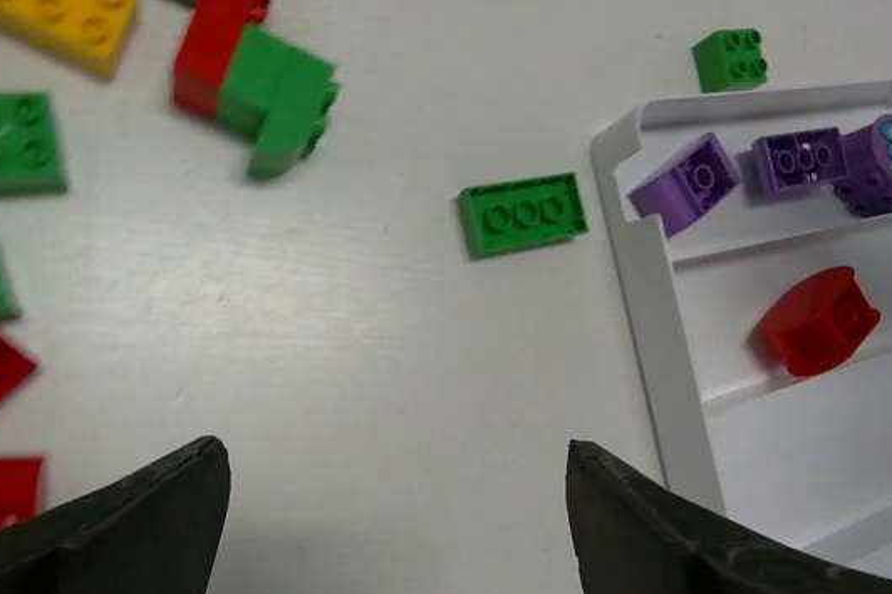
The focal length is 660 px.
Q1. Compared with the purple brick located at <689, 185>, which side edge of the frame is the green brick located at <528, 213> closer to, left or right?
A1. left

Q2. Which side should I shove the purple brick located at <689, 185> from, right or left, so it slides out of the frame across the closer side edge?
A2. left

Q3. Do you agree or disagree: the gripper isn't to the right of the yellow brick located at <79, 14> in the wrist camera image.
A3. disagree

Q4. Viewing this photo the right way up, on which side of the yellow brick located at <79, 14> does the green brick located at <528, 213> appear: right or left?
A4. right

